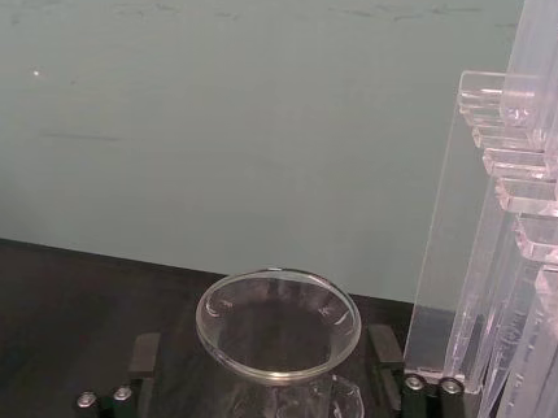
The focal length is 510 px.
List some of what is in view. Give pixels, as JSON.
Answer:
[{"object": "tall acrylic stand", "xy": [532, 247]}, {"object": "conical flask", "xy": [278, 343]}]

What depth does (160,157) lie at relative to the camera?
669 mm

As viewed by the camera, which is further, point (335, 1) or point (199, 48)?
point (199, 48)

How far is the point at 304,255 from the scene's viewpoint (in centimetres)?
71.6

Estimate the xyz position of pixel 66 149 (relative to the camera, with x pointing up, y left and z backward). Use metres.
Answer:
(0.082, 0.296, -0.689)

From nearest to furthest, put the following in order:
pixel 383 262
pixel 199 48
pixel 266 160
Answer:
pixel 199 48 → pixel 266 160 → pixel 383 262

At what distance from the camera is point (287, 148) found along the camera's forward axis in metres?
0.628

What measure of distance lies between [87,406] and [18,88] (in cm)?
63.8

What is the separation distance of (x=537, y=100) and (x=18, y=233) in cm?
79.4

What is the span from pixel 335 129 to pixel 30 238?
0.515m

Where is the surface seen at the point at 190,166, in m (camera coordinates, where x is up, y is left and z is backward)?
(0.056, 0.118, -0.669)

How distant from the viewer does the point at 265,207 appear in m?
0.683

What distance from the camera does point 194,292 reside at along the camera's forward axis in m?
0.376

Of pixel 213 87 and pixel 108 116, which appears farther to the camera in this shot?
pixel 108 116

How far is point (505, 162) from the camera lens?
0.537 ft

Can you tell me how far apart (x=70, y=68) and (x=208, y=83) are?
18.4cm

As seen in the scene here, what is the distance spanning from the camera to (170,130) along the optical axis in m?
0.644

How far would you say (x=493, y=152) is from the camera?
170mm
